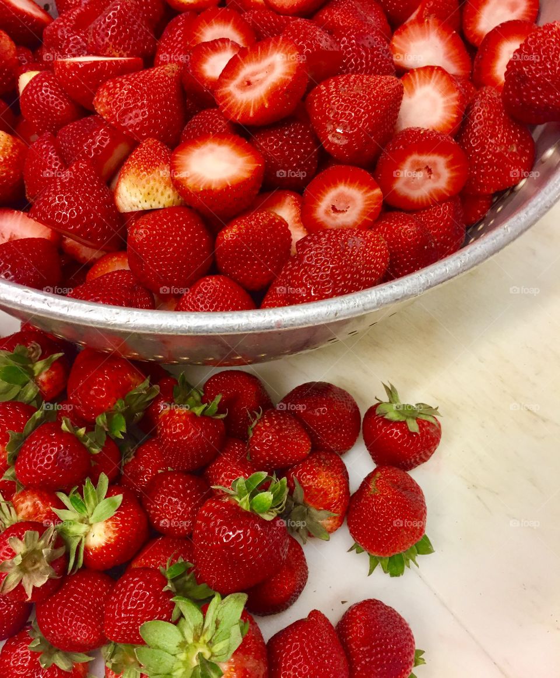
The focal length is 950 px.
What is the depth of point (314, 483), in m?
0.399
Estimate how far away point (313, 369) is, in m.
0.452
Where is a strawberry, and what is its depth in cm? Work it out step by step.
Position in the image: (249, 532)
Edges: (214, 590), (269, 477)
Size in pixels = √((269 − 214)² + (590 − 477)²) = 126 px
Actual size ≈ 4.7 cm
Depth = focal length × actual size / size in pixels = 950 × 4.7 / 126 = 35.4 cm
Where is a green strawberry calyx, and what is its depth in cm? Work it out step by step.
Position in the image: (84, 516)
Edges: (67, 570), (104, 474)
Size in pixels = √((104 − 67)² + (570 − 474)²) = 103 px
Actual size ≈ 4.1 cm
Depth = focal length × actual size / size in pixels = 950 × 4.1 / 103 = 37.8 cm
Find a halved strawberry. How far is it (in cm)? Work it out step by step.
Position in the image: (421, 169)
Edges: (377, 182), (465, 156)
Size in pixels = √((465 − 377)² + (182 − 156)²) = 92 px
Actual size ≈ 3.8 cm
Depth = focal length × actual size / size in pixels = 950 × 3.8 / 92 = 39.2 cm
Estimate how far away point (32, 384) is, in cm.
40.8
